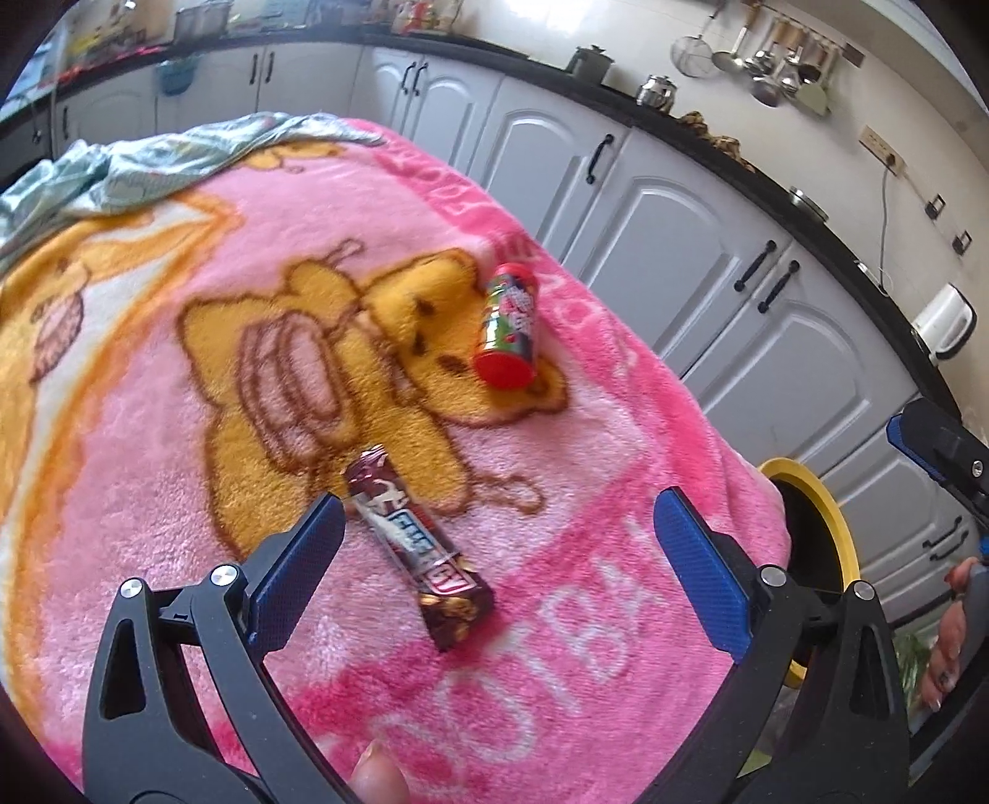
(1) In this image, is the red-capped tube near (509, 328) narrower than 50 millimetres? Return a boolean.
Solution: true
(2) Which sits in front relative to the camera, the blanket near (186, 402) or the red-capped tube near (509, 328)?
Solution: the blanket
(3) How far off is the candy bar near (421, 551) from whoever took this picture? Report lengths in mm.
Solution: 132 millimetres
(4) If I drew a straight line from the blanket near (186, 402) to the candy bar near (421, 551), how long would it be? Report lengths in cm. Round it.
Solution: 13 centimetres
